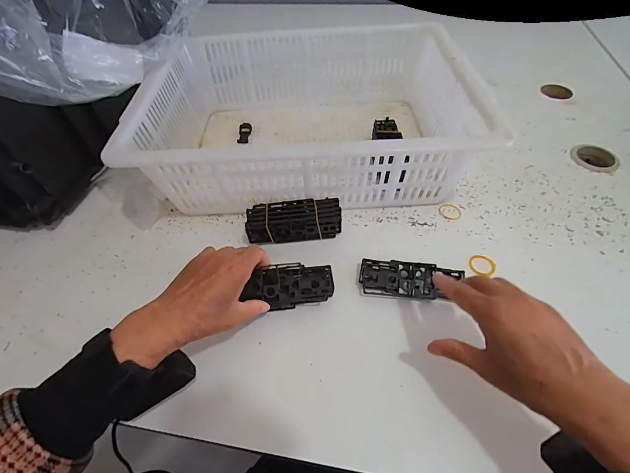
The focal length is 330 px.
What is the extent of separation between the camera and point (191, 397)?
13.29 inches

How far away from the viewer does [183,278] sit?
1.071 ft

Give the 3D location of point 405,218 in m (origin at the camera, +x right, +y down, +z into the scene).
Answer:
(0.135, -0.027, 0.493)

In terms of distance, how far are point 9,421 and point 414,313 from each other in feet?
1.23

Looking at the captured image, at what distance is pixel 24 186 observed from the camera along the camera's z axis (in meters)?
0.46

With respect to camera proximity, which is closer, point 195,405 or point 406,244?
point 195,405

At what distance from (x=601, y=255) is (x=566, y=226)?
2.14 inches

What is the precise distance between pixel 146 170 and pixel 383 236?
1.079 ft

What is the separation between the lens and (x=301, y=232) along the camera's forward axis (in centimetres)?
45.9

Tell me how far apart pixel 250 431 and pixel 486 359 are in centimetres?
23.1

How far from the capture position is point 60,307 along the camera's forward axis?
1.409ft

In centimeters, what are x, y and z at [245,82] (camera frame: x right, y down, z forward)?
(-14.2, -31.5, 67.6)

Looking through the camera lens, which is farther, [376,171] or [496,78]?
[496,78]

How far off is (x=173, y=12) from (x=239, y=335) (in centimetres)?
53.8

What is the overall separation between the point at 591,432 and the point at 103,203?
64.2 centimetres

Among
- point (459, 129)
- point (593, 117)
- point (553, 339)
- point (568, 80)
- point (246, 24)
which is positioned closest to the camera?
point (553, 339)

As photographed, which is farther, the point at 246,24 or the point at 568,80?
the point at 246,24

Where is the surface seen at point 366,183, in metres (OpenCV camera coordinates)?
(0.070, -0.072, 0.449)

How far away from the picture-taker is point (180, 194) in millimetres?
470

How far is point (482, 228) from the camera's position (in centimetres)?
47.4

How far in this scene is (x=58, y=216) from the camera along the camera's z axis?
0.52 m

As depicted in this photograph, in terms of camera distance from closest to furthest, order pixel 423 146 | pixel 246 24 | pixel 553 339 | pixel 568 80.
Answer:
pixel 553 339, pixel 423 146, pixel 568 80, pixel 246 24

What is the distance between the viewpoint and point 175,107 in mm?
566
